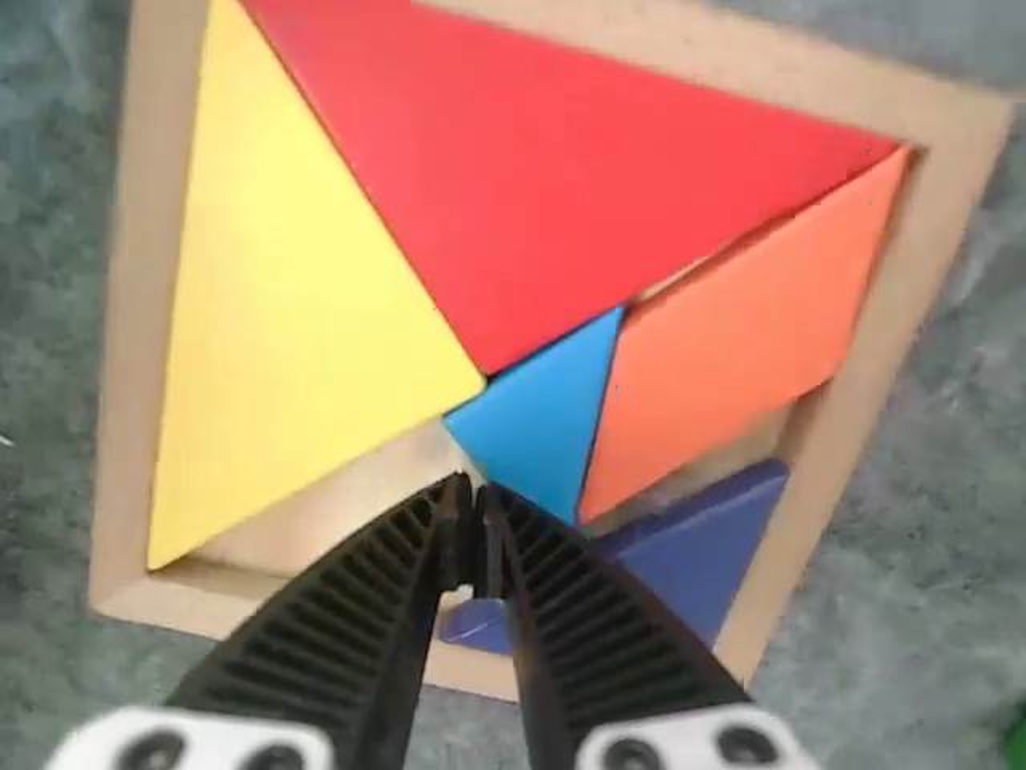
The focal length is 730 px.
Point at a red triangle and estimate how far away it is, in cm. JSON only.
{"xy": [529, 178], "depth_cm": 11.1}
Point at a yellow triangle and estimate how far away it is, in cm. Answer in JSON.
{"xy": [289, 321], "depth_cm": 11.8}
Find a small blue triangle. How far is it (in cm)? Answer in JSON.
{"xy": [547, 425], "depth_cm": 12.4}
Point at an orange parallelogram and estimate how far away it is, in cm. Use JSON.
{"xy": [738, 344], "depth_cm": 11.8}
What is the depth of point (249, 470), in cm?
12.8
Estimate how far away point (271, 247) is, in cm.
11.4
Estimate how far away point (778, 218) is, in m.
0.113
